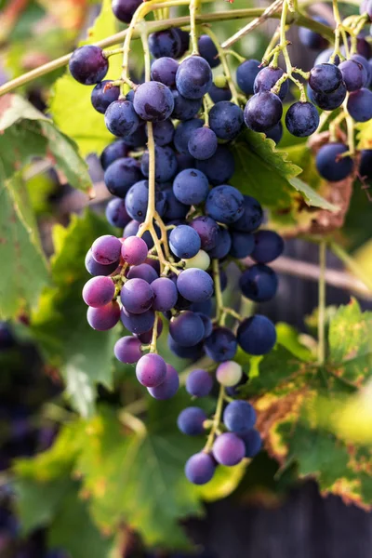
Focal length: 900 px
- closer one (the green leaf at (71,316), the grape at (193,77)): The grape.
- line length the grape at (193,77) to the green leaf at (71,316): 17 cm.
